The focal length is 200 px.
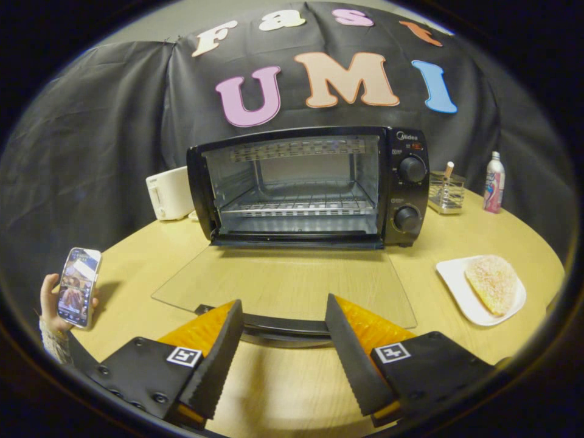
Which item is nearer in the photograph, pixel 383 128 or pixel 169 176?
pixel 383 128

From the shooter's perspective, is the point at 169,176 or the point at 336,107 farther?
the point at 336,107

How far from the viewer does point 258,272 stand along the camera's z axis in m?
0.252

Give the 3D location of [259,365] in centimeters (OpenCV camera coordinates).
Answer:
(-2.8, 14.6, 12.5)

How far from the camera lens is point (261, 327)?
0.444 feet

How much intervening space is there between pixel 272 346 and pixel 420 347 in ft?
0.444

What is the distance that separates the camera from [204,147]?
0.827 ft

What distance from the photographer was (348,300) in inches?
7.69

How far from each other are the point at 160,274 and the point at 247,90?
0.809 metres

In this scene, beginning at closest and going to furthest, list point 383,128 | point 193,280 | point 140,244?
point 383,128
point 193,280
point 140,244

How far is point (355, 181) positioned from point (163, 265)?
0.444m

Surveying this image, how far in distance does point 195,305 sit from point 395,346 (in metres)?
0.217

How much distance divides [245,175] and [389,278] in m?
0.338

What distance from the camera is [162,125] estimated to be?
732 mm

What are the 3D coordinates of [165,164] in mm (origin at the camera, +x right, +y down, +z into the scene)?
(-626, -320, 818)

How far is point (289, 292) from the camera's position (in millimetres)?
214

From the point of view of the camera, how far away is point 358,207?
29.8 centimetres

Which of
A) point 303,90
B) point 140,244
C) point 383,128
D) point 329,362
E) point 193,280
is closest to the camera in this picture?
point 329,362

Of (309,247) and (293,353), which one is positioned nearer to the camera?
(293,353)

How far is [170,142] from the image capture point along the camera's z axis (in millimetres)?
778

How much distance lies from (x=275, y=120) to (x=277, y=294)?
711 millimetres

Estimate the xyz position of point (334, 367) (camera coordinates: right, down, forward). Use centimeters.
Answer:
(3.8, 14.3, 12.0)

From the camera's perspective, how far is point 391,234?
10.21 inches
